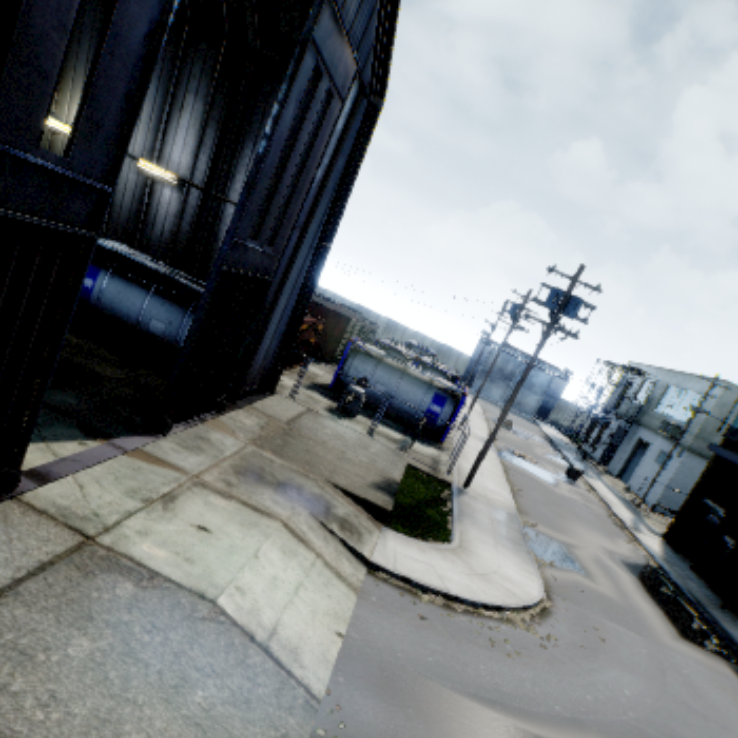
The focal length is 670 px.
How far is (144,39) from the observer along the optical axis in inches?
376

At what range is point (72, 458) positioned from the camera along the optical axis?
12720mm

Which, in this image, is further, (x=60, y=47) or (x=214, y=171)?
(x=214, y=171)

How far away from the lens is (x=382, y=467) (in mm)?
23459

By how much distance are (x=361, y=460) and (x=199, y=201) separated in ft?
37.4

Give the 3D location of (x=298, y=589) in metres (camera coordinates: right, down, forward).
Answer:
(-1.38, 4.28, 12.48)

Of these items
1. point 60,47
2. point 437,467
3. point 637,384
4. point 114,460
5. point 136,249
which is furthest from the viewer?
point 637,384

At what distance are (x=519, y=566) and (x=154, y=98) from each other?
20.5m

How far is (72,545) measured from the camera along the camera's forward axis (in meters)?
9.85

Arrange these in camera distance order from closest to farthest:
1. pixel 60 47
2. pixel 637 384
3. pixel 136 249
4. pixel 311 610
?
pixel 60 47, pixel 311 610, pixel 136 249, pixel 637 384

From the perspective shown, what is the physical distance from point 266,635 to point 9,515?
4.44 metres

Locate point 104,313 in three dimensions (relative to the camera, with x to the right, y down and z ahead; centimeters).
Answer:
(-927, -183, 2337)

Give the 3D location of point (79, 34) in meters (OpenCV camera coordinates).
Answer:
(-10.34, -11.59, 24.99)

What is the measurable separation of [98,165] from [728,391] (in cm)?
4685

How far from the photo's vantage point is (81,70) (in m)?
25.3

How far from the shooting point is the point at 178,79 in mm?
24672

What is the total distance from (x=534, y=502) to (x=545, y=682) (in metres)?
19.4

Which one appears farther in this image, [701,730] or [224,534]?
[701,730]

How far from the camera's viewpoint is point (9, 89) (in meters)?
7.48

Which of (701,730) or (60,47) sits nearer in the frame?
(60,47)

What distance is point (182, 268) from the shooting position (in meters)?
25.8

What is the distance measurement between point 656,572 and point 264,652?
25.5 m

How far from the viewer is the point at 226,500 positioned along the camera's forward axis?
14267 mm
